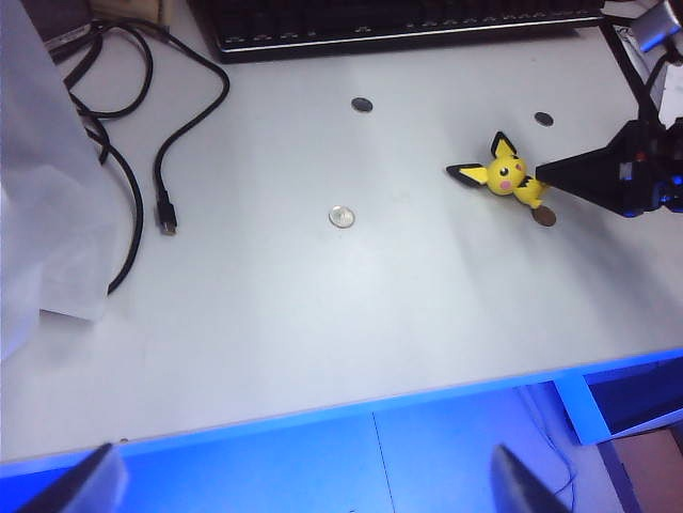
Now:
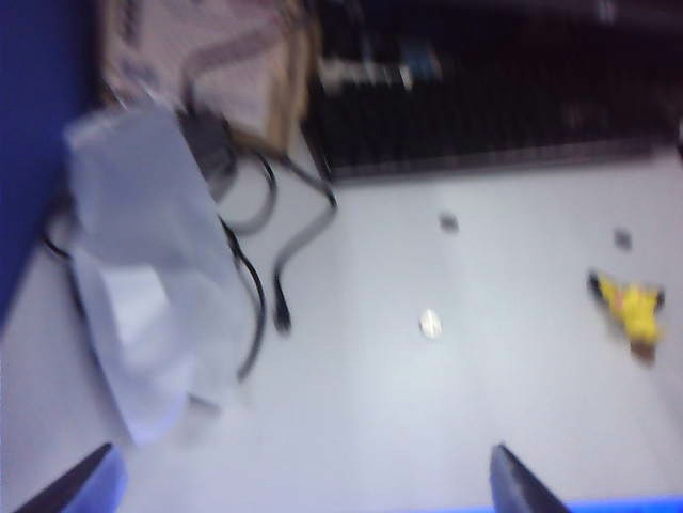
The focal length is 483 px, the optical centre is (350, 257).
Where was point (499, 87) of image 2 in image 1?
out of view
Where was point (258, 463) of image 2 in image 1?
[141, 379]
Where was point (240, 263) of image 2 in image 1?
[108, 155]
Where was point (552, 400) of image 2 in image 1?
[465, 289]
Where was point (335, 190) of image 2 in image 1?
[227, 67]
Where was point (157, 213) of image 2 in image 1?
out of view
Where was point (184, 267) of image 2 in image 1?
[30, 159]
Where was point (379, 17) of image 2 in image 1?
out of view
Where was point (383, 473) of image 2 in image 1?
[286, 377]
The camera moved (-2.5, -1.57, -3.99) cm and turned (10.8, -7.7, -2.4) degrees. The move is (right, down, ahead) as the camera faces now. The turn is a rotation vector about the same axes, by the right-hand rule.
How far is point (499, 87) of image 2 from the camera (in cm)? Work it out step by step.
Same point in image 1: out of view, so can't triangulate
Estimated depth ≈ 57.8 cm
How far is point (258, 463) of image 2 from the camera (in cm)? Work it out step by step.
Same point in image 1: (141, 379)
Lens distortion: small
With the camera's turn undone = (141, 379) rotated by (-10.8, 7.7, 2.4) degrees = (197, 465)
Shift in x = 197 - 258 = -61 px
Pixels from centre = 197 - 350 = -153 px
Depth = (focal length * move right - pixels from centre * move ahead) / shift = (483 * (-2.5) - (-153) * (-3.99)) / (-61) = (-1207.5 - 610.47) / (-61) = -1817.97 / (-61) = 29.8 cm
